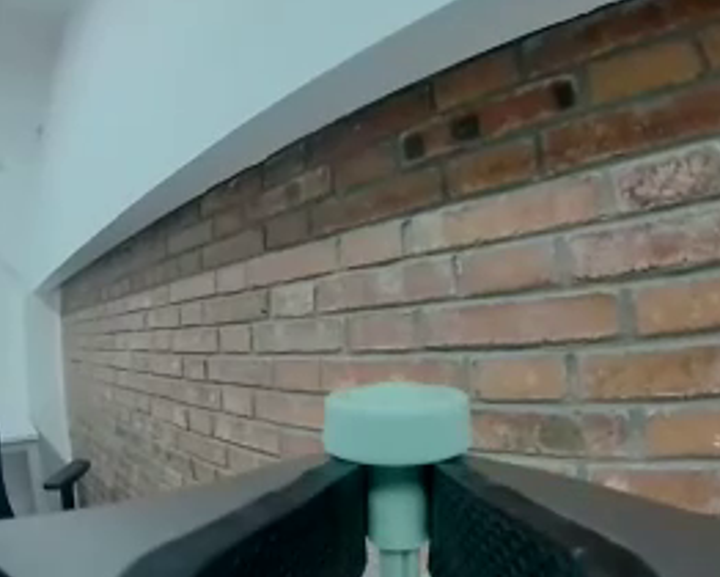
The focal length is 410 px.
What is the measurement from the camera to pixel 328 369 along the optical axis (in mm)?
605

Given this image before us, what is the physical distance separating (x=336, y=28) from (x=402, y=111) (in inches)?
5.92

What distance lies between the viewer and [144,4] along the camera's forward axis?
896 millimetres

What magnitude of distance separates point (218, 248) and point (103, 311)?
3.001 ft

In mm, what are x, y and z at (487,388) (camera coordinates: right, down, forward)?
(138, 111, 436)

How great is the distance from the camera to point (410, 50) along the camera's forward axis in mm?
380

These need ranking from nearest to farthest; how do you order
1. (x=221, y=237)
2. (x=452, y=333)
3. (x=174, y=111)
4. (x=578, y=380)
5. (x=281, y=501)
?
1. (x=281, y=501)
2. (x=578, y=380)
3. (x=452, y=333)
4. (x=174, y=111)
5. (x=221, y=237)

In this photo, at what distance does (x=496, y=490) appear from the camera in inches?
3.49

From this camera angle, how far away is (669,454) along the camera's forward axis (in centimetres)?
30.9

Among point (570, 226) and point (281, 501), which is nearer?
point (281, 501)

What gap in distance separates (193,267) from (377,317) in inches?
21.42

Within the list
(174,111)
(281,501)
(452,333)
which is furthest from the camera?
(174,111)

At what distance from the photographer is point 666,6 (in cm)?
29.0

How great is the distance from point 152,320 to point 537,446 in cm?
100.4

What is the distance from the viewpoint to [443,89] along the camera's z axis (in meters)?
0.471

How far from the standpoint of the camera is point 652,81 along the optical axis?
0.311 metres

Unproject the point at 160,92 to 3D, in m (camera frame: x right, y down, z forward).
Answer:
(-0.399, -0.378, 0.732)

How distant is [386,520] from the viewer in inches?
4.18

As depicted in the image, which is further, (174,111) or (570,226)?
(174,111)

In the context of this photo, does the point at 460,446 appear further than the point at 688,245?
No

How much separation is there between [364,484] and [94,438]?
1.931 meters

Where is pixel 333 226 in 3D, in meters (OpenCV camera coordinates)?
(-0.039, -0.089, 0.600)

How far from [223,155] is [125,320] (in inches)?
34.44
